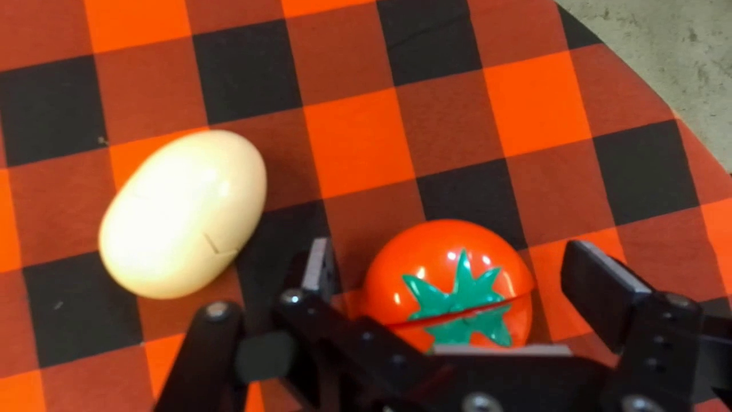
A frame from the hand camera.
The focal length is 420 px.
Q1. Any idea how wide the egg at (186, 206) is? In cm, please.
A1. Maybe 4.4 centimeters.

